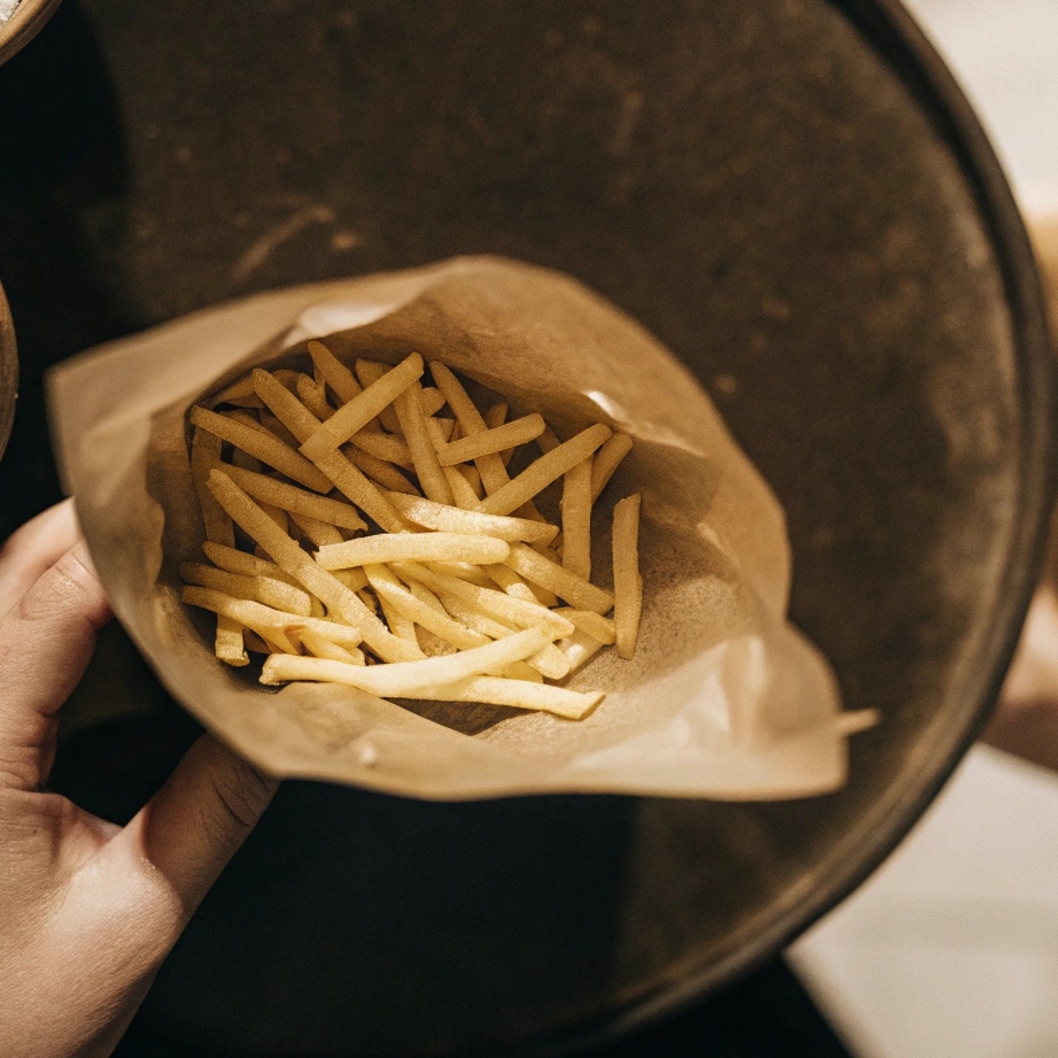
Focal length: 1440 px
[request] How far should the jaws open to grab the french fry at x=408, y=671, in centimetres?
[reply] 0.8 centimetres
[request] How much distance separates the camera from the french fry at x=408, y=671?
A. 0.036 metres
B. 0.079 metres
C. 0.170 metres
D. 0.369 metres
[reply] D
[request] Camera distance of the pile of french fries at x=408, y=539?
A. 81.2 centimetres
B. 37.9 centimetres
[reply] B
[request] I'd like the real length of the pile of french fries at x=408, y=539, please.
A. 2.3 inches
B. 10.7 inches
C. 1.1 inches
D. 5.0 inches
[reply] D
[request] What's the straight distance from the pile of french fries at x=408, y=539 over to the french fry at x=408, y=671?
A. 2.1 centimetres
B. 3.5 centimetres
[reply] B
